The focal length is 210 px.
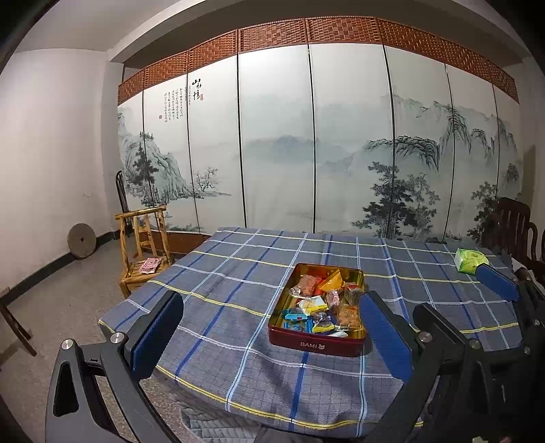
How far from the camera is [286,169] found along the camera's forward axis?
1.31 m

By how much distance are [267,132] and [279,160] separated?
0.20 metres

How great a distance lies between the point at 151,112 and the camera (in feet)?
4.71

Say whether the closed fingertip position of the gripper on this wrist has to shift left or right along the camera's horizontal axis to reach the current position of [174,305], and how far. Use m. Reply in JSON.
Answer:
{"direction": "left", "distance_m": 0.052}

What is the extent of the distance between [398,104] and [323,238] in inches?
38.32

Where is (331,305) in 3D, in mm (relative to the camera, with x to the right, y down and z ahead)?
(125, 155, 409)

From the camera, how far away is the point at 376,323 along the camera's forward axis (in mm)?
88

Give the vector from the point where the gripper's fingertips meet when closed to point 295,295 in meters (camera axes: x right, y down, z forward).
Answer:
(0.053, 0.104, 0.312)

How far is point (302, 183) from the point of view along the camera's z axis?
130.7 cm

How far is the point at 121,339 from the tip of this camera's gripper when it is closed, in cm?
9.3

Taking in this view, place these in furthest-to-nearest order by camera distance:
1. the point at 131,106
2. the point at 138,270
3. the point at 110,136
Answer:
the point at 110,136, the point at 131,106, the point at 138,270

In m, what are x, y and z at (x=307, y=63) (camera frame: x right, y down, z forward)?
(0.230, -1.062, 0.997)

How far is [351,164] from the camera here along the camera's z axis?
45.69 inches

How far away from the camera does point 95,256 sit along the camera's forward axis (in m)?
2.06

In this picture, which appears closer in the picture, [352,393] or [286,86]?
[352,393]

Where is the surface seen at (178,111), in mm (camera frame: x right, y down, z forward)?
(-761, -985, 1396)

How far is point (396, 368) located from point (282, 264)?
0.58m

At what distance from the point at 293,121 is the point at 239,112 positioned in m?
0.39

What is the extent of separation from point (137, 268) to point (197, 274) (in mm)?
954

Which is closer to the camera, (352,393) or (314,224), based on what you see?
(352,393)

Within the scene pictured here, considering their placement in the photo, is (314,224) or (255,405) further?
(314,224)

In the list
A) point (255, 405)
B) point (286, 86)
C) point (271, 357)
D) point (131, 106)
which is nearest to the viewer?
point (255, 405)

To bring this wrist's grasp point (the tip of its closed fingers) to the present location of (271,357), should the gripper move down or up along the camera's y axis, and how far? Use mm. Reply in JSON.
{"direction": "down", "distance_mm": 187}

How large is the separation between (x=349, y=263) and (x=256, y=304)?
0.32 metres

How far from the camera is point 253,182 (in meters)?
1.41

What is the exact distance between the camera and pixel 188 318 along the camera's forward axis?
1.360 feet

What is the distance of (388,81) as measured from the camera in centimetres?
87.6
